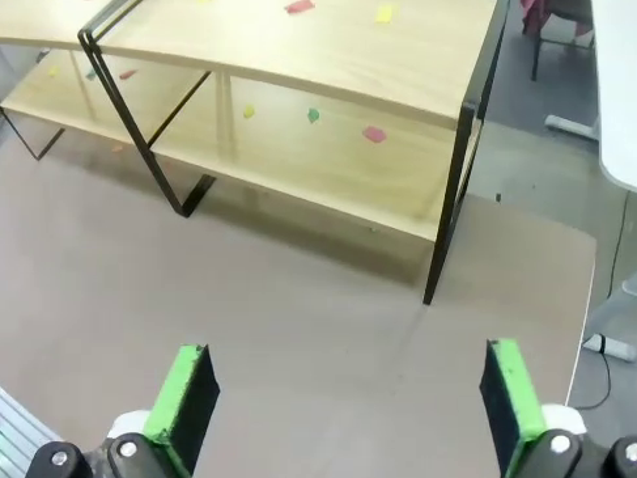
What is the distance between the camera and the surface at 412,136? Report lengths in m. Its depth is about 0.570 metres.
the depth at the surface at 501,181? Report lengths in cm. I'd say 165.0 centimetres.
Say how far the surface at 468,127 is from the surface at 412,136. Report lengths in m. Roughly 0.224 metres in a straight line.
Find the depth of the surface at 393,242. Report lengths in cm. It's about 67.8 centimetres away.
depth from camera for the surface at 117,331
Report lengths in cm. It's about 64.5 centimetres away.
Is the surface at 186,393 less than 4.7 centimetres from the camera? No
